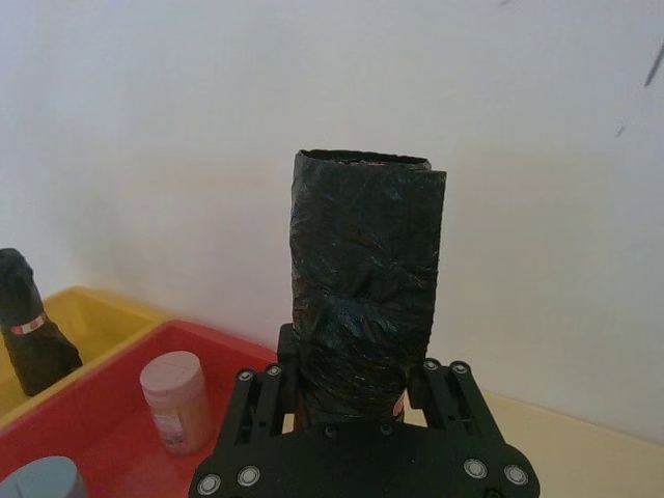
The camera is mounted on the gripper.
Check whether the width of the pink-lidded jar at [171, 379] is under 2 cm. no
How far does the black garbage bag roll at [367, 208] lie from the point of view of this shot? A rough figure will do. 12 cm
How far away from the viewer does the pink-lidded jar at [171, 379] sit? A rough figure will do. 34 cm
Could you tell me how long the pink-lidded jar at [171, 379] is in the real world? A rough figure will do. 9 cm
